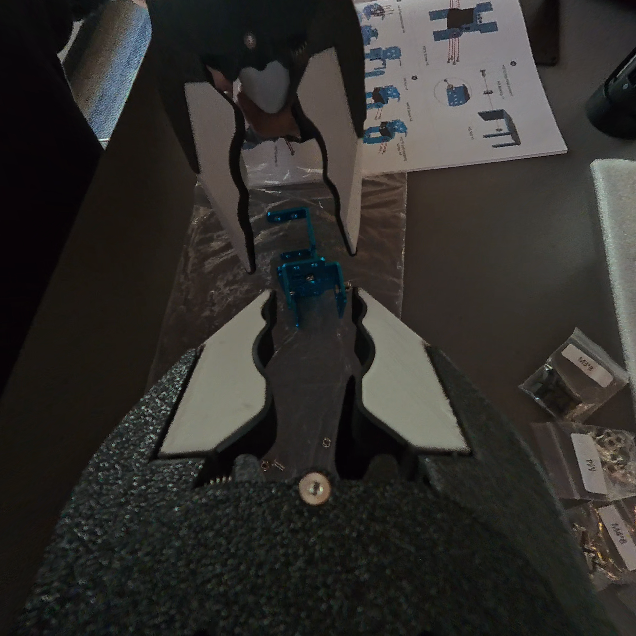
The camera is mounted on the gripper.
More than 10 cm between the camera and point (390, 216)?
=> yep
Point (37, 460): more than 9 cm from the lens or not?
=> yep
Work out how far point (499, 440) is from the camera's viewpoint. Measure in centimeters.
=> around 6.4 cm
Looking at this photo, would you say point (482, 459) is nearer to the camera than point (360, 474)?
=> yep
At what distance from the camera does point (531, 78) appear? Measure in centimeters.
=> around 24.1 cm
Tell me how far into the scene point (49, 244) sits, measured from the camera. Measure in centimeters.
=> around 22.1 cm
How far are point (390, 216) and point (531, 78) from each other? Measure in centimeters.
=> around 19.3 cm
